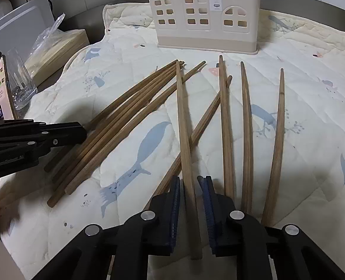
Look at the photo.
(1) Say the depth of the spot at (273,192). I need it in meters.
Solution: It's roughly 0.112 m from the lens.
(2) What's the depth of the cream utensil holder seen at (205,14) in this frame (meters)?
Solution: Around 0.233 m.
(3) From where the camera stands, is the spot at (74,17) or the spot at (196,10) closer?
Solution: Closer: the spot at (196,10)
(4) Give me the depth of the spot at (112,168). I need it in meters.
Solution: I'd say 0.155 m.
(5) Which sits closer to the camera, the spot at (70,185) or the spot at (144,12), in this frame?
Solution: Should be the spot at (70,185).
